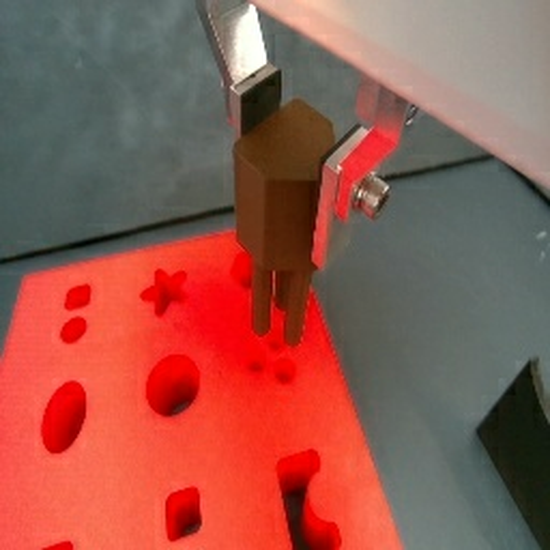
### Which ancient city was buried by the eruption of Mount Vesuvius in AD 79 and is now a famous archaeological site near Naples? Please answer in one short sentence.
The city was Pompeii.

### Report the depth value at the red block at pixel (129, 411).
21.4 centimeters

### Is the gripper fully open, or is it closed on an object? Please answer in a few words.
Closed on an object.

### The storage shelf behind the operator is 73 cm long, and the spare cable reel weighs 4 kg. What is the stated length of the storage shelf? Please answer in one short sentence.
The storage shelf is stated to be 73 cm long.

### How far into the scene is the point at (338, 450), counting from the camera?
20.2 centimeters

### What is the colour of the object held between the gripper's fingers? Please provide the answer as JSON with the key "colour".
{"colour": "brown"}

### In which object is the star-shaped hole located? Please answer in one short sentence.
The star-shaped hole is in the red board.

